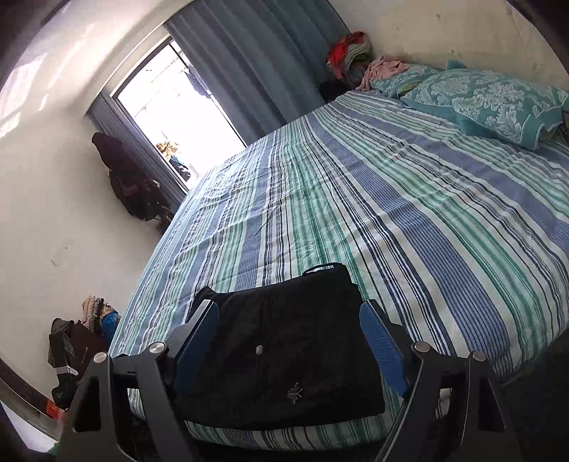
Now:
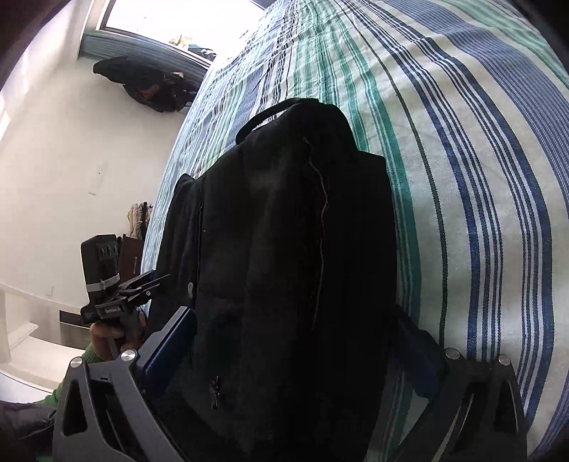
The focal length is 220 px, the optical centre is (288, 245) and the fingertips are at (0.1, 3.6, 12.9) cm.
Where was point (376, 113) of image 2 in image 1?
[351, 265]
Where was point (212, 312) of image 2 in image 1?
[288, 357]
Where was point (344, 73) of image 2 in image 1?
[330, 238]
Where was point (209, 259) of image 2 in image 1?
[284, 328]
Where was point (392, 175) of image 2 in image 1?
[361, 291]
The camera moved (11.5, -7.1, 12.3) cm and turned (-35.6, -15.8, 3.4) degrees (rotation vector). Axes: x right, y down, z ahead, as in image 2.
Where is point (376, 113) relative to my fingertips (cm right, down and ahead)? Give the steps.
Match in image 1: (351, 265)
Lens distortion: too large to triangulate
Depth by eye: about 12.6 cm
Right of the camera: about 6.2 cm
Down from the camera: about -9.3 cm
Offset = (right, down, depth) - fingertips = (6.2, -9.3, 12.6) - (0.1, 3.6, 12.9) = (6.1, -12.9, -0.3) cm
Between the fingers? no
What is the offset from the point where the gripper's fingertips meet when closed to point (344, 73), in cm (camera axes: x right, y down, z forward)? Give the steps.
Match in image 1: (330, 238)
Lens distortion: too large to triangulate
Depth by eye: about 17.0 cm
Right of the camera: about 5.8 cm
Down from the camera: about -17.9 cm
Offset = (right, down, depth) - fingertips = (5.8, -17.9, 17.0) - (0.1, 3.6, 12.9) = (5.7, -21.5, 4.1) cm
Between the fingers? no
